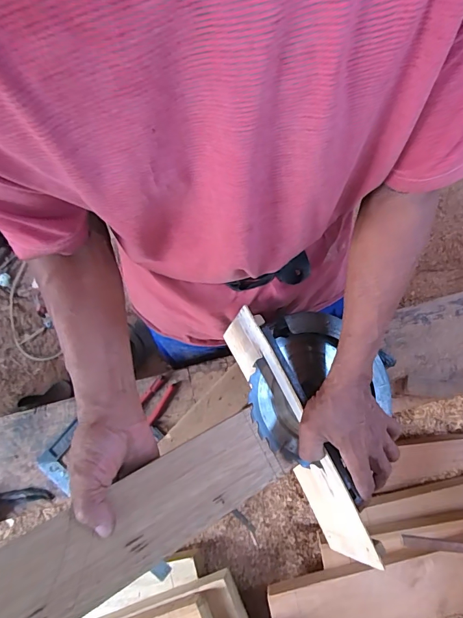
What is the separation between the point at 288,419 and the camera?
458mm

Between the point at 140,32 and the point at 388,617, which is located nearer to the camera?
the point at 140,32

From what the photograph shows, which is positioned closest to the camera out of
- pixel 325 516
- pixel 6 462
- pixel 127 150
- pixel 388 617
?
pixel 127 150

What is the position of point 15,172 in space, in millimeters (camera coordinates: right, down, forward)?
(-140, -88, 282)

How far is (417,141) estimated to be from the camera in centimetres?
29.2

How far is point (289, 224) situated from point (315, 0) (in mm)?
174

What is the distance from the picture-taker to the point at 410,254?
0.383 metres

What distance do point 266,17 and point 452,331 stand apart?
62.3 cm

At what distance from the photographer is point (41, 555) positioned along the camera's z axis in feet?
1.190

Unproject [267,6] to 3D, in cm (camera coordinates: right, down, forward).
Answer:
(1.9, -13.9, 18.6)

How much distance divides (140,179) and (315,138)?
0.396ft

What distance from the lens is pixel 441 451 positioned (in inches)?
28.48

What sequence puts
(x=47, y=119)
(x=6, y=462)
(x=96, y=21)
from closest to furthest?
(x=96, y=21) < (x=47, y=119) < (x=6, y=462)

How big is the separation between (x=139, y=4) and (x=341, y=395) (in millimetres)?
359

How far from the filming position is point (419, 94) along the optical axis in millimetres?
243

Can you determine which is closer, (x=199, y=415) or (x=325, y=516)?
(x=325, y=516)

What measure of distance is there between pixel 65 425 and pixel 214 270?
0.498 meters

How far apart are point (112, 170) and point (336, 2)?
15.8 centimetres

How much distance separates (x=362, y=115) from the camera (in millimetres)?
250

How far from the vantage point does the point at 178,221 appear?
34.8cm

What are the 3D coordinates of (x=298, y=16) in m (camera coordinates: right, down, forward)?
(0.034, -0.141, 0.192)

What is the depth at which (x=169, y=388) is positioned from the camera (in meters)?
0.701

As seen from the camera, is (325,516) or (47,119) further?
(325,516)
